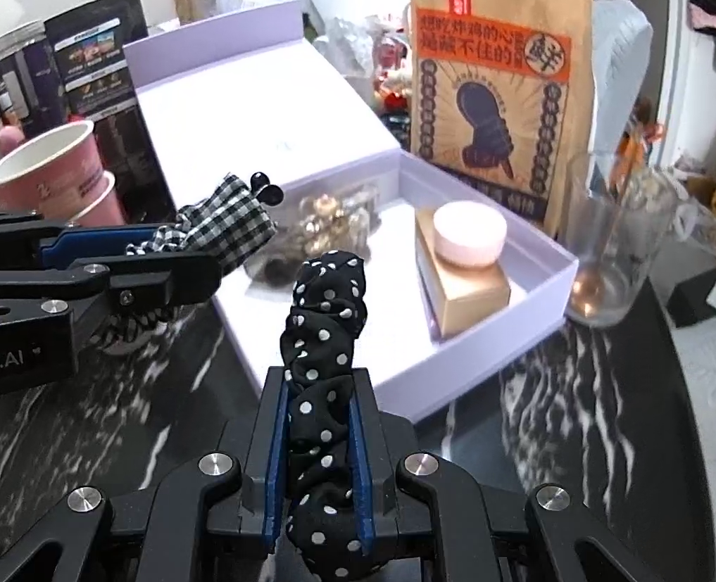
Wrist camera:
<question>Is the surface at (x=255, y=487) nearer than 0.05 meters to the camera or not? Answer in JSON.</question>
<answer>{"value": false}</answer>
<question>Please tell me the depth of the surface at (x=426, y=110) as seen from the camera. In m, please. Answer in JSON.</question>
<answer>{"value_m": 0.369}</answer>
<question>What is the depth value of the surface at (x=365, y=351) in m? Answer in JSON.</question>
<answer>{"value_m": 0.304}</answer>
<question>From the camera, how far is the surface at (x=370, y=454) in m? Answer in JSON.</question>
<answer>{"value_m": 0.082}</answer>
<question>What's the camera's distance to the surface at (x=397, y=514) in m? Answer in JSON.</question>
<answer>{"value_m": 0.070}</answer>
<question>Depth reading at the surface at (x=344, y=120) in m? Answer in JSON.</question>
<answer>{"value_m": 0.416}</answer>
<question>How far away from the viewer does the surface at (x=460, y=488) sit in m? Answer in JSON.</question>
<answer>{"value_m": 0.072}</answer>
